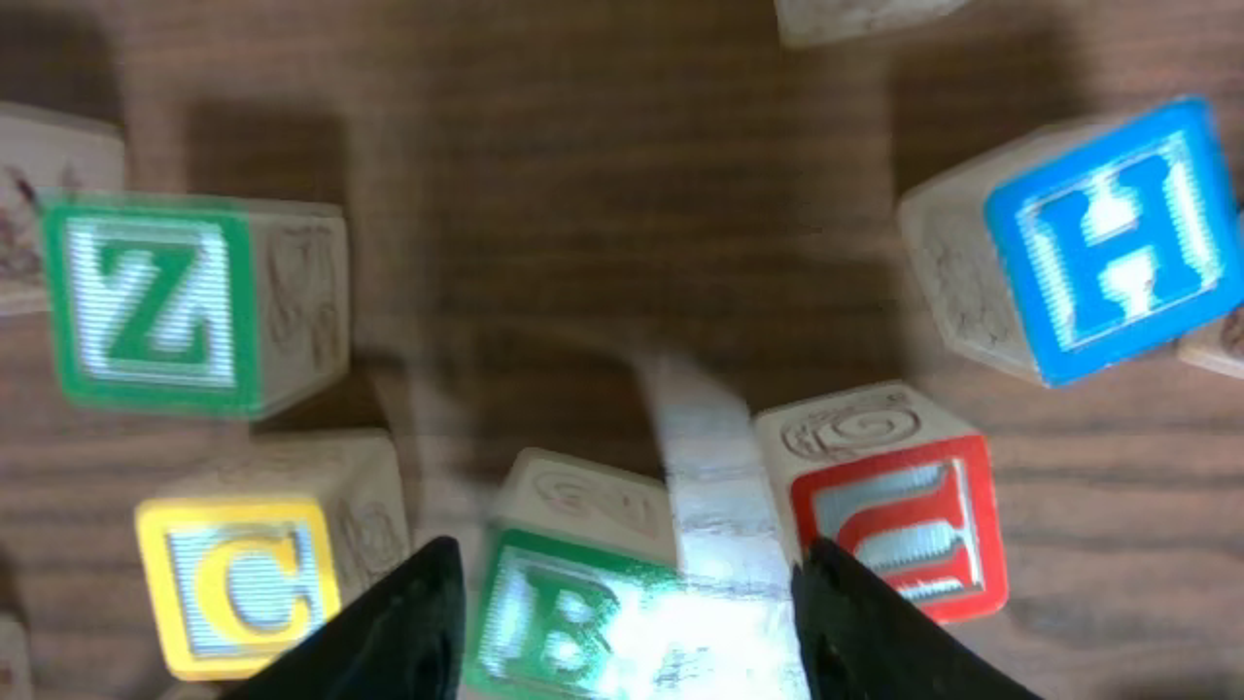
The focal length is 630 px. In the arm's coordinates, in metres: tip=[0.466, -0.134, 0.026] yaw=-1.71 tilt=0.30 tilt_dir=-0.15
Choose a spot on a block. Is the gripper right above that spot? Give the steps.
Block: pixel (275, 533)
Where the gripper would land: (620, 572)
Gap right in the picture ≈ -0.052 m
Gap up in the picture ≈ 0.005 m
Picture right, in the arm's axes = (cos(yaw), sin(yaw)) = (cos(-1.71), sin(-1.71)) = (-0.139, -0.990)
Picture up, in the arm's axes = (-sin(yaw), cos(yaw)) = (0.990, -0.139)
Move = gap right · picture right + gap up · picture up = -0.052 · (-0.139, -0.990) + 0.005 · (0.990, -0.139) = (0.012, 0.051) m
Target = tip + move = (0.466, -0.134) + (0.012, 0.051) = (0.478, -0.083) m
Length of the move = √(0.012² + 0.051²) = 0.052 m
Lined up (within 0.02 m)? 0.052 ≥ 0.02, so no
